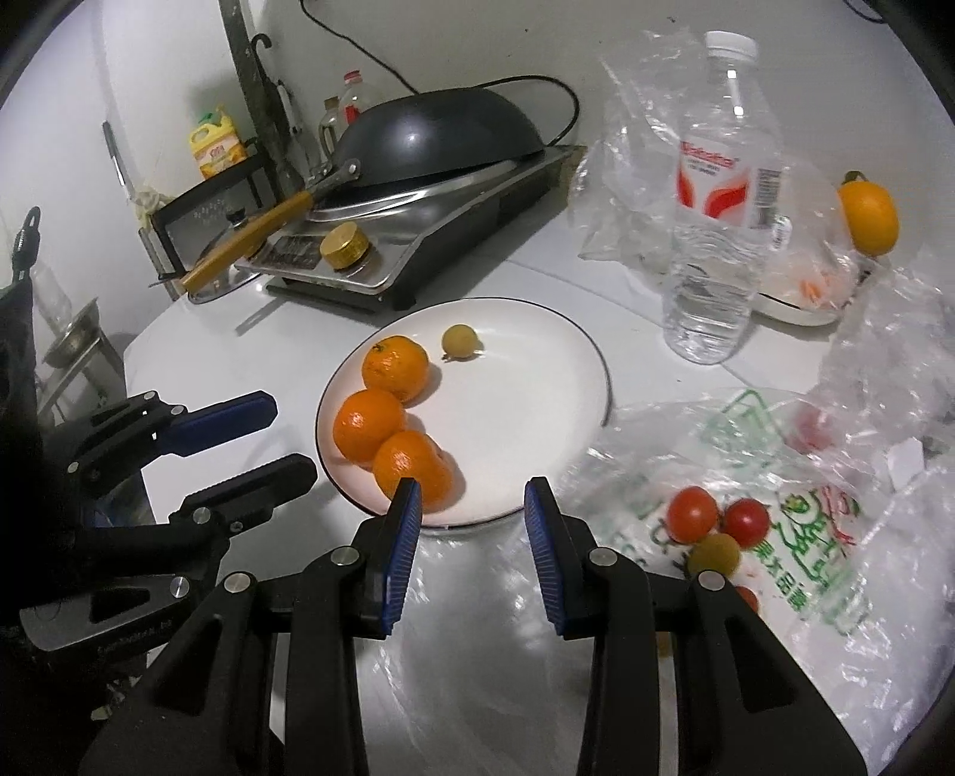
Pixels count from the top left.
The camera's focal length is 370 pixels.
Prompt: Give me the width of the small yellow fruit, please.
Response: 0.027m

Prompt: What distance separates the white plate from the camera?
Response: 0.239m

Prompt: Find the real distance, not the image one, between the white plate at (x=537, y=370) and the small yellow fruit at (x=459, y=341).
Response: 0.056m

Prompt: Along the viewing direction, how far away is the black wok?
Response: 0.336m

